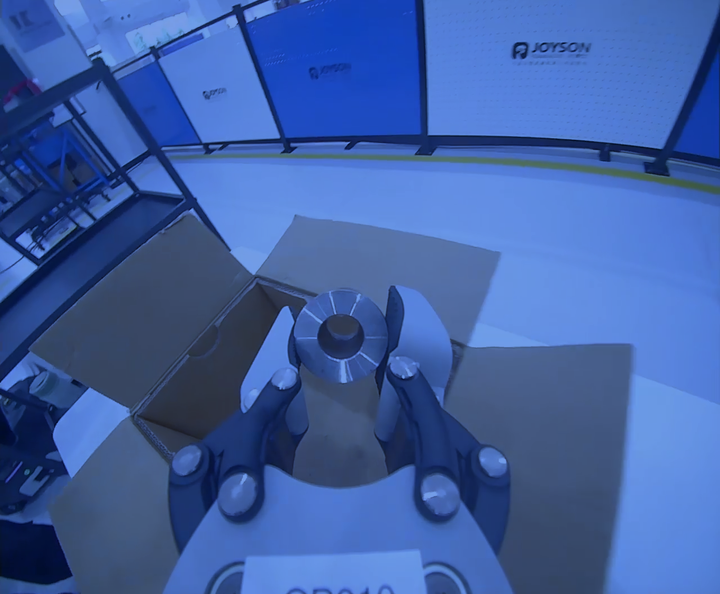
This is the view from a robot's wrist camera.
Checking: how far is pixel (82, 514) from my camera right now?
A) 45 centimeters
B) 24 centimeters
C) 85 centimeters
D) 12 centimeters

B

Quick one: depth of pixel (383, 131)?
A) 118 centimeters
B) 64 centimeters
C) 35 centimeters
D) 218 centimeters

D

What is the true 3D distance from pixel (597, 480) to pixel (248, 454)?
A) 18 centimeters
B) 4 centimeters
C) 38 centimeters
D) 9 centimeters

A

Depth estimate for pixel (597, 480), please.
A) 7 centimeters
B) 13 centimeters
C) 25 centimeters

B

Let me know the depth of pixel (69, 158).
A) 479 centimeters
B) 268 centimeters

B

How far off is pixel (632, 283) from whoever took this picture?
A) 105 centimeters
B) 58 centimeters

A

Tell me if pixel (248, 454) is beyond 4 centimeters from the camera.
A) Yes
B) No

A

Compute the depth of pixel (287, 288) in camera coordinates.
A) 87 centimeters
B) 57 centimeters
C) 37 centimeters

C

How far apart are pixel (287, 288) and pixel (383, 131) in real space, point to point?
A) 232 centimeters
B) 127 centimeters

A

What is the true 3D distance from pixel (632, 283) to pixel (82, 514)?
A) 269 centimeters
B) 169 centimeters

B

